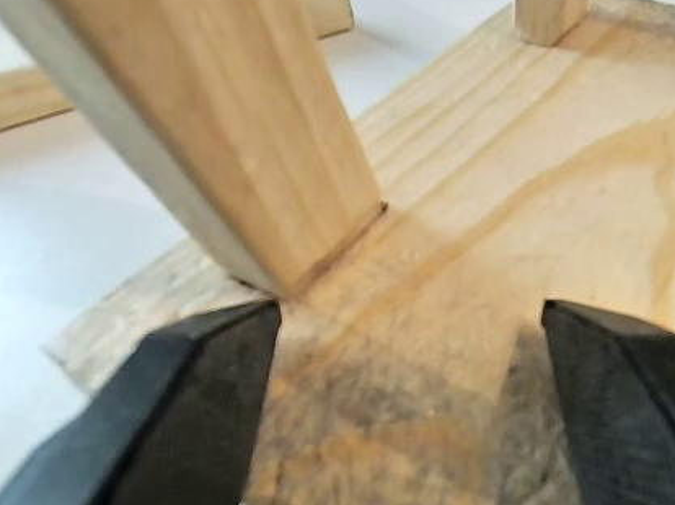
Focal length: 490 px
What is the distance between the camera and point (95, 365)?
=> Depth: 11.0 cm.
Depth of point (273, 406) from the viewer?
=> The camera is 9.6 cm from point (273, 406).
How far does the camera sit from point (447, 429)?
=> The depth is 8.8 cm.
If I'm looking through this camera, how far away is point (649, 393)?
=> 5.6 cm from the camera.
